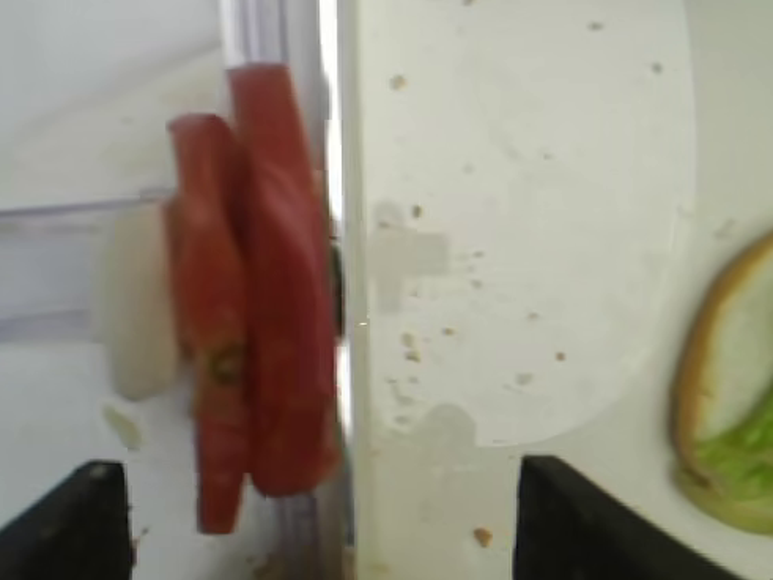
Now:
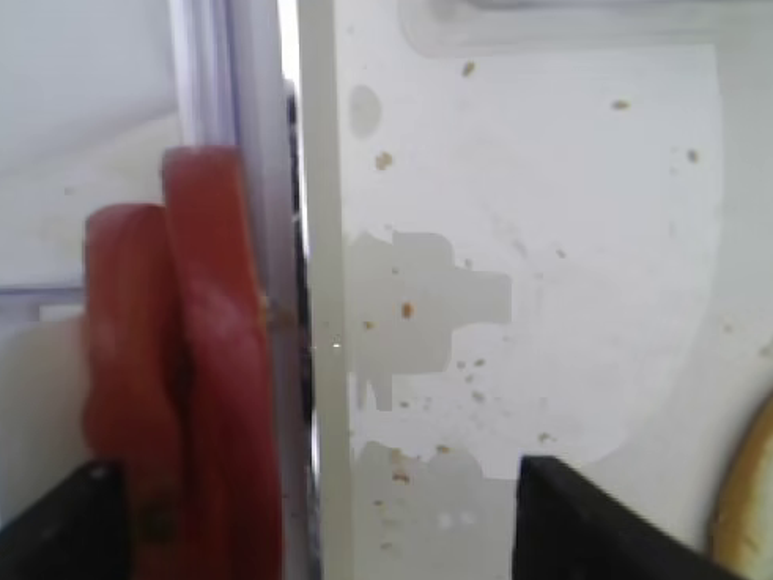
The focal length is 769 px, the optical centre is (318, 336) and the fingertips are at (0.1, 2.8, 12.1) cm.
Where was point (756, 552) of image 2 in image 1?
[712, 400]
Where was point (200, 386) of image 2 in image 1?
[262, 252]
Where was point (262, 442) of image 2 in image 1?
[316, 283]
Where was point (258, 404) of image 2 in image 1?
[311, 255]
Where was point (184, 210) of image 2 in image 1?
[252, 109]
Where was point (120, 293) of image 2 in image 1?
[204, 173]
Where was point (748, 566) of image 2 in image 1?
[707, 413]
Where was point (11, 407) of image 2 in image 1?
[118, 269]
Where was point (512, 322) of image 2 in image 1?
[506, 217]
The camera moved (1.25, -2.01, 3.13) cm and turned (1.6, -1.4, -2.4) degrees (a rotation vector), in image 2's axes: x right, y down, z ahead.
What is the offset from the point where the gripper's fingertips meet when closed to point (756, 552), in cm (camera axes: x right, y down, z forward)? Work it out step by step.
Match in image 1: (712, 400)
Lens distortion: small
Corrected for the turn = (712, 400) rotated by (-1.6, 1.4, 2.4) degrees = (734, 440)
Parallax in y = 440 − 552 = -112 px
Pixels from centre = 440 − 336 = 104 px
Depth = (focal length × move down − pixels from centre × move ahead) ÷ parallax = (769 × (-2.01) − 104 × 3.13) ÷ (-112) = (-1545.69 − 325.52) ÷ (-112) = -1871.21 ÷ (-112) = 16.7 cm
Right of the camera = (x − centre x) × depth ÷ focal length = (756 − 318) × 16.7 ÷ 769 = 9.5 cm
Down from the camera = (y − centre y) × depth ÷ focal length = (552 − 336) × 16.7 ÷ 769 = 4.7 cm
From the fingertips = (right, down, depth) − fingertips = (9.5, 4.7, 16.7) − (0.1, 2.8, 12.1) = (9.4, 1.9, 4.6) cm
Would closing now pinch that exact spot? no
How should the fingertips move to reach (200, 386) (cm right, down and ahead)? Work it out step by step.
Match in image 1: (262, 252)
Lens distortion: small
Corrected for the turn = (262, 252) rotated by (-1.6, 1.4, 2.4) degrees = (284, 272)
Parallax in y = 272 − 386 = -114 px
Pixels from centre = 272 − 336 = -64 px
Depth = (focal length × move down − pixels from centre × move ahead) ÷ parallax = (769 × (-2.01) − (-64) × 3.13) ÷ (-114) = (-1545.69 − (-200.32)) ÷ (-114) = -1345.37 ÷ (-114) = 11.8 cm
Right of the camera = (x − centre x) × depth ÷ focal length = (200 − 318) × 11.8 ÷ 769 = -1.8 cm
Down from the camera = (y − centre y) × depth ÷ focal length = (386 − 336) × 11.8 ÷ 769 = 0.8 cm
From the fingertips = (right, down, depth) − fingertips = (-1.8, 0.8, 11.8) − (0.1, 2.8, 12.1) = (-1.9, -2.0, -0.3) cm
Would closing now pinch that exact spot? no
